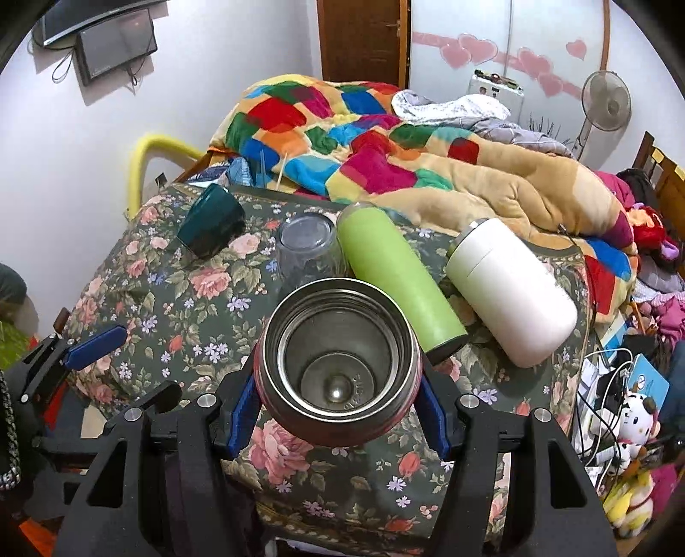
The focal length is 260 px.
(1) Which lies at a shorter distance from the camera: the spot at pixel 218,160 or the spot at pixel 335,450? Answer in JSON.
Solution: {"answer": "spot at pixel 335,450"}
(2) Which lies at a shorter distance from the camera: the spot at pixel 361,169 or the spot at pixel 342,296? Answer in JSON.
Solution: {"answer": "spot at pixel 342,296"}
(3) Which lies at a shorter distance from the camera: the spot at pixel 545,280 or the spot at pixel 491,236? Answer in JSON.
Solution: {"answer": "spot at pixel 545,280"}
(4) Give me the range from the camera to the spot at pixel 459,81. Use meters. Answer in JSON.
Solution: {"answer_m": 1.329}
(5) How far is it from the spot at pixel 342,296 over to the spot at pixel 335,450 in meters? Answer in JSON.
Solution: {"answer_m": 0.176}
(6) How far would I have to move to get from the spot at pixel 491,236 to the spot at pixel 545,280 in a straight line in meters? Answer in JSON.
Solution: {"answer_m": 0.064}
